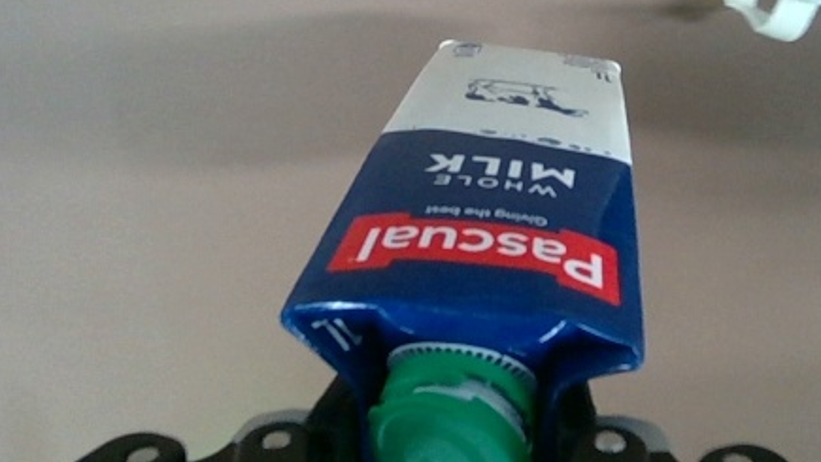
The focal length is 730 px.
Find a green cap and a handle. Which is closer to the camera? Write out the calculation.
Green cap: at (453, 415), depth ≈ 12.1 cm
Handle: at (793, 12), depth ≈ 35.9 cm
Comparison: 12.1 < 35.9
Closer to the camera: green cap
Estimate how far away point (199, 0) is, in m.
0.43
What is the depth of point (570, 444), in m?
0.12
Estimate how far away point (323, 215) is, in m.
0.49
